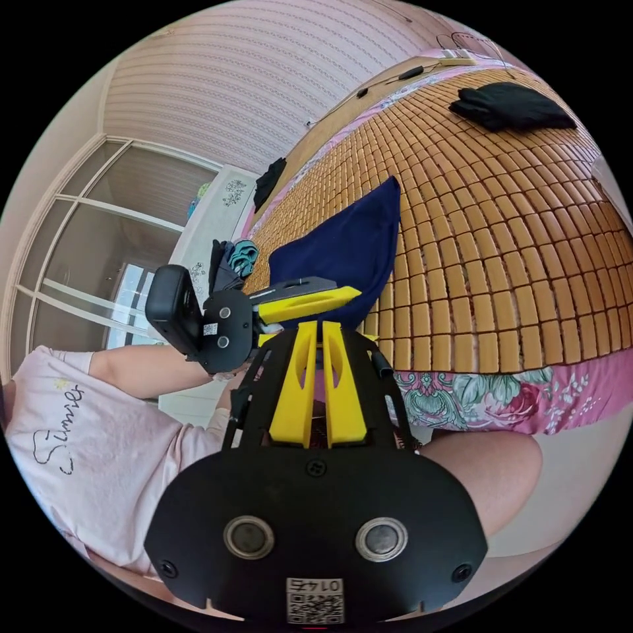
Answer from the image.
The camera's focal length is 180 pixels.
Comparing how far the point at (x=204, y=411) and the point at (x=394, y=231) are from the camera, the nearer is the point at (x=394, y=231).
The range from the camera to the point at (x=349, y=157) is 42.2 centimeters.
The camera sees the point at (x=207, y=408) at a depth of 130.5 centimeters.
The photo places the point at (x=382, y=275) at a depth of 24.4 centimeters.
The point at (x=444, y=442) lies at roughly 15.9 centimeters from the camera.
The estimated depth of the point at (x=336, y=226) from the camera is 35.7 centimeters.
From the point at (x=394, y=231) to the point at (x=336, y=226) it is 15.2 centimeters.
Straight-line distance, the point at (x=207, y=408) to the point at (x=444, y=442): 168.4 centimeters.
